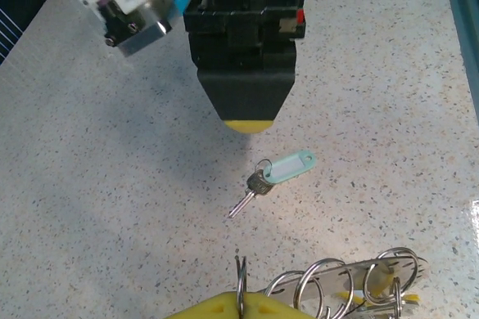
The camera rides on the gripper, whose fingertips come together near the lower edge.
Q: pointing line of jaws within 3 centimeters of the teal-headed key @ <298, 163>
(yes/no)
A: No.
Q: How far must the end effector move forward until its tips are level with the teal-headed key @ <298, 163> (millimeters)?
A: 204 millimeters.
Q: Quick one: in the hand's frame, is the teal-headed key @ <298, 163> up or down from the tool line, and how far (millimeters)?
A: Down by 33 millimeters.
